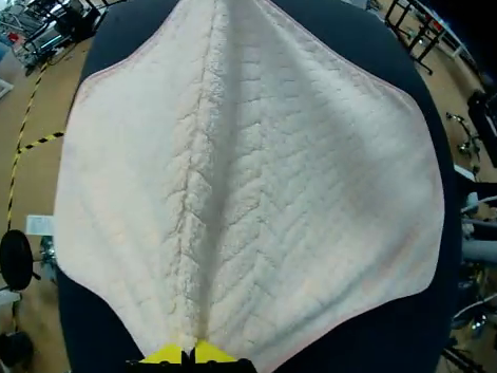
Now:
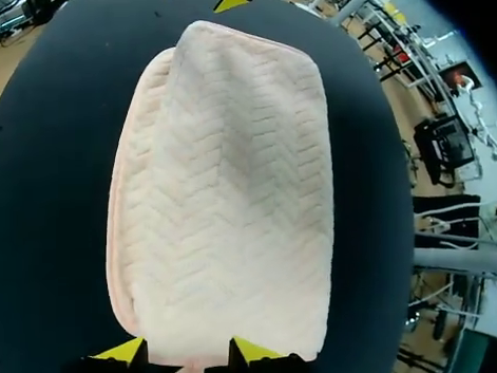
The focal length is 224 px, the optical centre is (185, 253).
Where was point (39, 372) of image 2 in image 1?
[112, 334]
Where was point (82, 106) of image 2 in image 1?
hidden
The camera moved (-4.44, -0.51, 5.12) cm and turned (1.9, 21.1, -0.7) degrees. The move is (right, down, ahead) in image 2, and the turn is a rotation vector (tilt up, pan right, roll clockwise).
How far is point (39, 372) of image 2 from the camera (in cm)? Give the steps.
Match in image 1: (112, 334)
Lens distortion: too large to triangulate
Estimated depth ≈ 16.9 cm
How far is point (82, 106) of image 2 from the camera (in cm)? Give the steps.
Match in image 1: hidden, so can't triangulate
Estimated depth ≈ 17.0 cm
